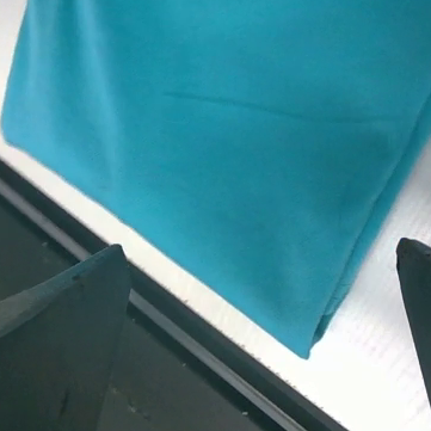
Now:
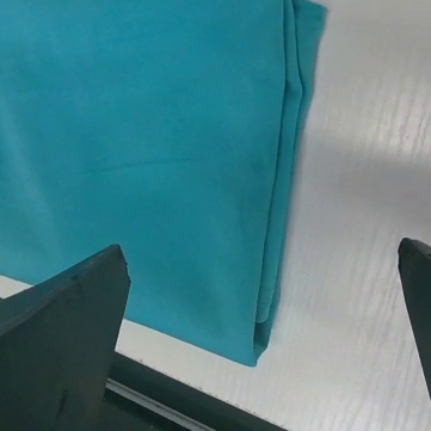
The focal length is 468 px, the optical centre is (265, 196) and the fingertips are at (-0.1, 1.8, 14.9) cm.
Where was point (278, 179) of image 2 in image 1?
[397, 173]
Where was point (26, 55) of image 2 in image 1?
out of view
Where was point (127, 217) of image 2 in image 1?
[206, 159]
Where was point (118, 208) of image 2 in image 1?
[199, 145]
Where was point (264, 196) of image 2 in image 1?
[375, 189]
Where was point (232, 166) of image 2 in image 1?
[348, 142]
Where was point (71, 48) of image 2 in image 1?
out of view
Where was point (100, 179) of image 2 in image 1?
[184, 107]
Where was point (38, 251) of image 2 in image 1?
[97, 163]
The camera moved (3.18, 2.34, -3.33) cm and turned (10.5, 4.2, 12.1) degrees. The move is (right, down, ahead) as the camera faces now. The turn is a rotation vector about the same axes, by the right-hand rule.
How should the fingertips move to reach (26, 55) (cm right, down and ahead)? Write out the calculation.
Same point in image 1: out of view, so can't triangulate
Depth by eye ~ 28.4 cm
Right of the camera = (x - centre x) * depth / focal length = (26 - 265) * 28.4 / 468 = -14.5 cm
Down from the camera = (y - centre y) * depth / focal length = (55 - 196) * 28.4 / 468 = -8.6 cm
From the fingertips = (right, down, depth) - fingertips = (-14.5, -8.6, 28.4) - (-0.1, 1.8, 14.9) = (-14.4, -10.4, 13.5) cm
Would the fingertips close on that exact spot? no
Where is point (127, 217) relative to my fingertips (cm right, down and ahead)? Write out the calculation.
Same point in image 1: (206, 159)
Lens distortion: small
Without the rotation = (206, 159) rotated by (-10.5, -4.2, -12.1) degrees = (173, 262)
Disparity in x = 173 - 127 = 46 px
Pixels from centre = 173 - 265 = -92 px
Depth = (focal length * move right - pixels from centre * move ahead) / disparity = (468 * 3.18 - (-92) * (-3.33)) / 46 = (1488.24 - 306.36) / 46 = 1181.88 / 46 = 25.7 cm
Right of the camera = (x - centre x) * depth / focal length = (127 - 265) * 25.7 / 468 = -7.6 cm
Down from the camera = (y - centre y) * depth / focal length = (217 - 196) * 25.7 / 468 = 1.2 cm
From the fingertips = (right, down, depth) - fingertips = (-7.6, 1.2, 25.7) - (-0.1, 1.8, 14.9) = (-7.5, -0.6, 10.8) cm
Would the fingertips close on that exact spot? no
